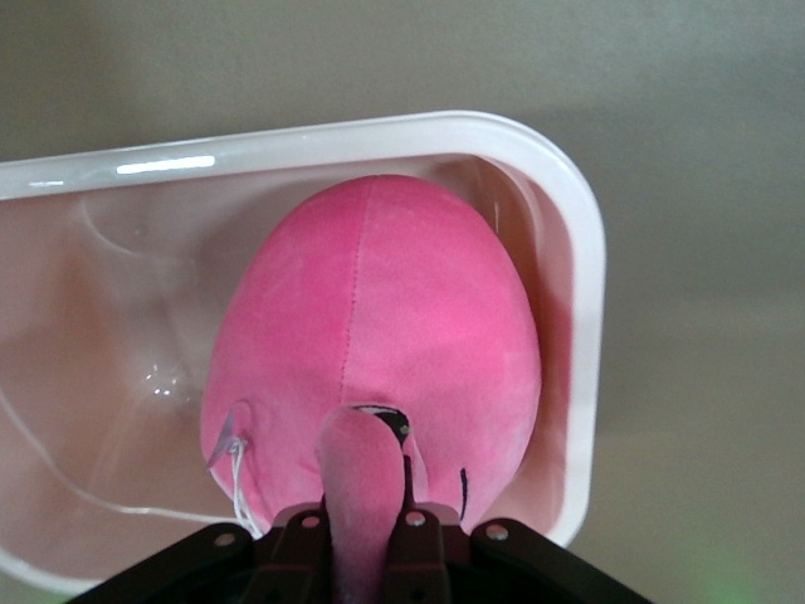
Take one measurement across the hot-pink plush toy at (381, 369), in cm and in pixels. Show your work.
True span ~ 14.7 cm
Endpoints: (253, 520), (495, 236)
Span in pixels = sqrt((495 - 253)**2 + (520 - 236)**2) = 373 px
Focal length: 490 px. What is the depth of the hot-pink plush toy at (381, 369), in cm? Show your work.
Distance = focal length * true span / span in pixels = 490 * 14.7 / 373 = 19.3 cm
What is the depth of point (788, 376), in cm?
35.8
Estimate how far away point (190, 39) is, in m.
0.277
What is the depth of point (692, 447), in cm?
38.9
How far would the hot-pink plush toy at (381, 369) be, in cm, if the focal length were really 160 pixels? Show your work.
Distance = focal length * true span / span in pixels = 160 * 14.7 / 373 = 6.3 cm
